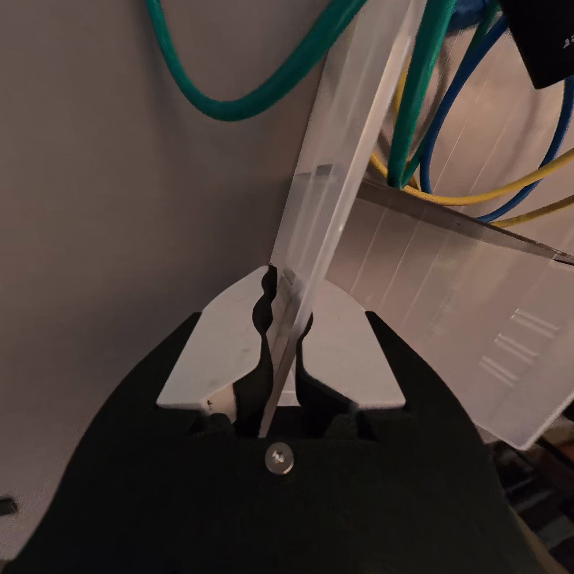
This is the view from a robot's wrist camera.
deeper object, the black box at [546, 35] vs the surface at [434, 420]:
The black box at [546, 35].
farther from lens, the surface at [246, 2] or the surface at [242, 382]:
The surface at [246, 2].
the black box at [546, 35]–the surface at [242, 382] distance:
186 millimetres.
line length the surface at [434, 420] to the surface at [416, 172]:
177 millimetres.
depth reading for the surface at [63, 172]:
131 millimetres.
3D distance between the surface at [432, 296] and the surface at [246, 2]:
243 millimetres.
the surface at [416, 172] depth:
180 millimetres.
more distant: the surface at [565, 470] or the surface at [432, 296]:
The surface at [565, 470].
